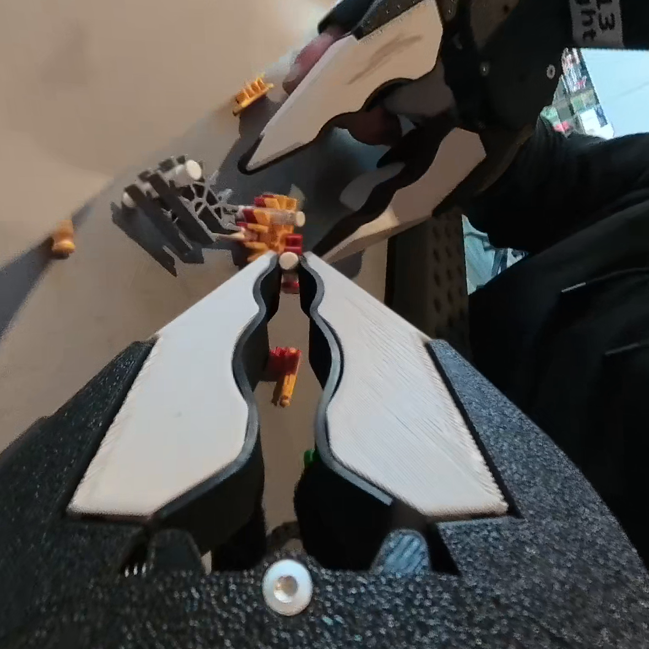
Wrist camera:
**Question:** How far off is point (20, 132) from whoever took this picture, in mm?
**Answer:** 53 mm

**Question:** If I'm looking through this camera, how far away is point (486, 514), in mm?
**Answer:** 66 mm

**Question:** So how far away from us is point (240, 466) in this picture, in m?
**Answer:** 0.069 m

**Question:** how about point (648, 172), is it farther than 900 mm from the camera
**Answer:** nope

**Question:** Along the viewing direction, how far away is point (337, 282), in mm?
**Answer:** 116 mm

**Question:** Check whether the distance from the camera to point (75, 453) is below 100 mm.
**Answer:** yep

